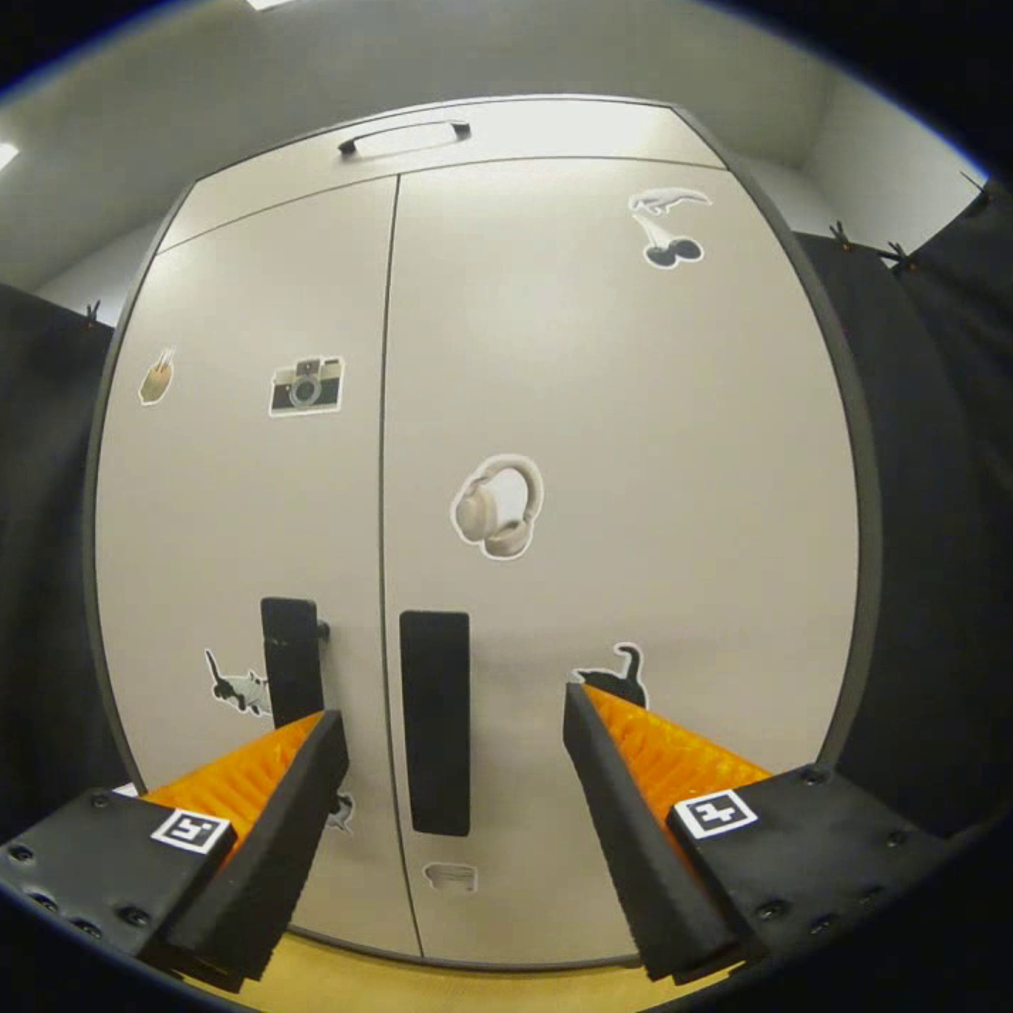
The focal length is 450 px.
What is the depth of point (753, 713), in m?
0.170
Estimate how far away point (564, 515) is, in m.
0.203
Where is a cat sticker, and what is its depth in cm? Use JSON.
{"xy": [237, 691], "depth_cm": 23.9}
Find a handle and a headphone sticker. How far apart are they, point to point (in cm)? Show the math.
Handle: at (434, 631), depth: about 20.3 cm
Headphone sticker: at (496, 527), depth: about 20.9 cm
Gap across the image: about 6.1 cm
Depth gap = 20.9 - 20.3 = 0.6 cm
Total distance = sqrt(gap across the image^2 + depth gap^2) = sqrt(6.1^2 + 0.6^2) = 6.1 cm
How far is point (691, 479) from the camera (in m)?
0.190
